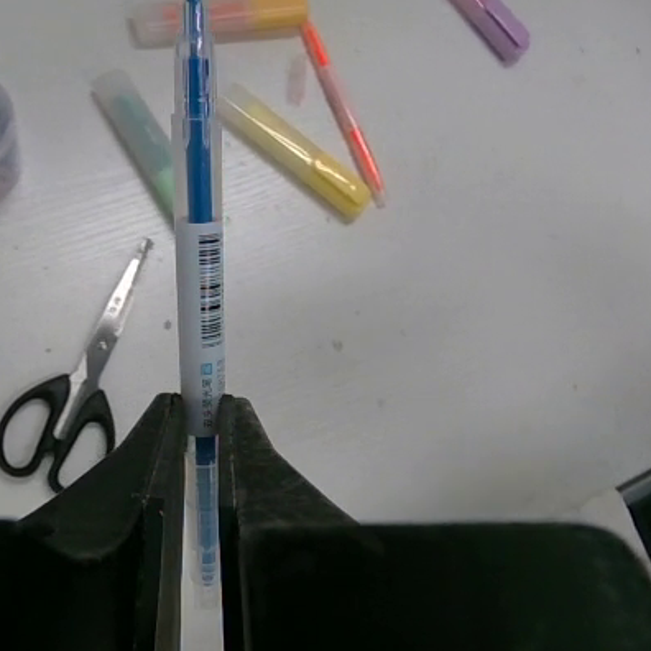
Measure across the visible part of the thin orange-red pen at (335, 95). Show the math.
Physical span ≈ 13.7 cm
Opposite edges: (304, 24), (384, 204)
Apparent span = √((384 - 304)² + (204 - 24)²) = 197 px
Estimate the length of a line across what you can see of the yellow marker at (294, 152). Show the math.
Physical span ≈ 11.7 cm
Opposite edges: (222, 95), (365, 207)
Apparent span = √((365 - 222)² + (207 - 95)²) = 182 px
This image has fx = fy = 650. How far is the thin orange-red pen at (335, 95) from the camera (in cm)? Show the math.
Depth = focal length × physical span / apparent span = 650 × 13.7 / 197 = 45.2 cm
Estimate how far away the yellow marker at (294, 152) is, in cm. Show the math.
Depth = focal length × physical span / apparent span = 650 × 11.7 / 182 = 41.8 cm
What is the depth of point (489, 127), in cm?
46.7
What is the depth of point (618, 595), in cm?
3.3
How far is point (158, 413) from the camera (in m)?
0.128
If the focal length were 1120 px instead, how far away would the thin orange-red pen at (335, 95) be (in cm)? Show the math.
Depth = focal length × physical span / apparent span = 1120 × 13.7 / 197 = 77.9 cm
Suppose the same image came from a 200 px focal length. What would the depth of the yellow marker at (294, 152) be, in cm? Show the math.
Depth = focal length × physical span / apparent span = 200 × 11.7 / 182 = 12.9 cm
